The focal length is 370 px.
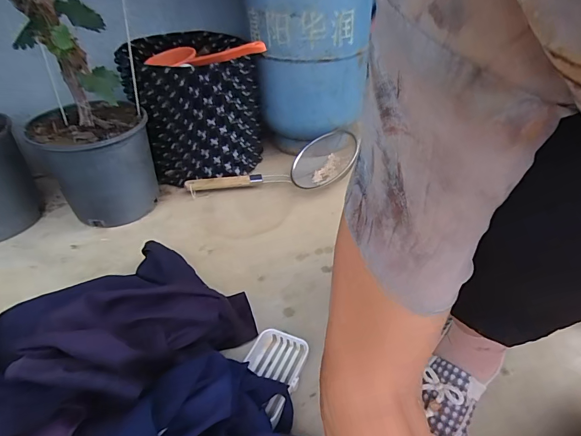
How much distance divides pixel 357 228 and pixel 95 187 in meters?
0.728

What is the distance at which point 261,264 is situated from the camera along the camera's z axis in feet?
2.395

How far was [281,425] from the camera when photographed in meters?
0.466

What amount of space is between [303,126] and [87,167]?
510 millimetres

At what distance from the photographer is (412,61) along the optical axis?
0.455 ft

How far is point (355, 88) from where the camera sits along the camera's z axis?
94.0 centimetres

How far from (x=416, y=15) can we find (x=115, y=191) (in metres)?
0.796

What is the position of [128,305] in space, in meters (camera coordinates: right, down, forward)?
(-0.215, 0.117, 0.508)

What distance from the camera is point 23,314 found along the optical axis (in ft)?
1.766

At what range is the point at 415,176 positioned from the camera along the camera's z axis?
0.155m

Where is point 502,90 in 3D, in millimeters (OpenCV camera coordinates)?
(75, -45, 124)

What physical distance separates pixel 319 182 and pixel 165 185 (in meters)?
0.401

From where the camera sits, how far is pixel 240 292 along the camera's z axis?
671 millimetres

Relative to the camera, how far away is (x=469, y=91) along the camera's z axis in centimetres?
12.9

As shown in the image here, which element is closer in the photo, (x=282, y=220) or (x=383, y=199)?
(x=383, y=199)

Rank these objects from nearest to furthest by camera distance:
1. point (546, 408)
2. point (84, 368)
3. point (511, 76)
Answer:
point (511, 76) → point (84, 368) → point (546, 408)

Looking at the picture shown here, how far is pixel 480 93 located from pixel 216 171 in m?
0.861

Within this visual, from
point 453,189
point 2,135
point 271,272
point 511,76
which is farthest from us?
point 2,135

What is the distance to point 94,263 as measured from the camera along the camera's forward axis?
771 millimetres

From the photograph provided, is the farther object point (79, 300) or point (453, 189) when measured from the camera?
point (79, 300)

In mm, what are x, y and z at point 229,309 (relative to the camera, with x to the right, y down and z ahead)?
(-87, 132, 537)

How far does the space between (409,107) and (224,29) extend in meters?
1.083
